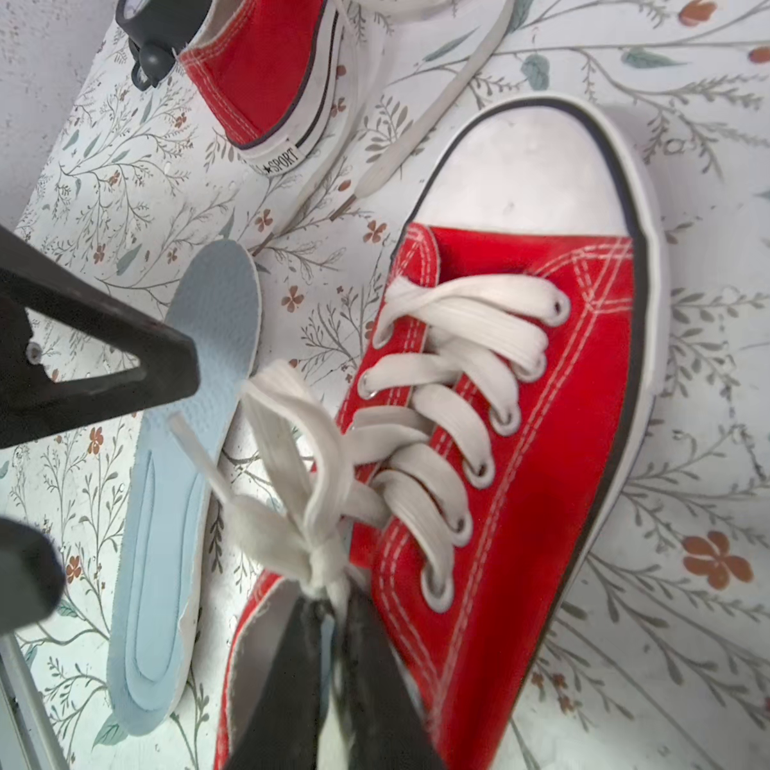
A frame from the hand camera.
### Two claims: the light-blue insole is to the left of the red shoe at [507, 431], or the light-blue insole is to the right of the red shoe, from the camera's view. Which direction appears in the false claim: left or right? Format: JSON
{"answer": "right"}

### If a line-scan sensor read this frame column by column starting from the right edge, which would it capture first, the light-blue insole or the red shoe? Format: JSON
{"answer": "the red shoe"}

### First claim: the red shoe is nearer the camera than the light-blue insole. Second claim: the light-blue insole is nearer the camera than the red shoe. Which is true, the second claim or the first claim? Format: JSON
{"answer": "the first claim"}

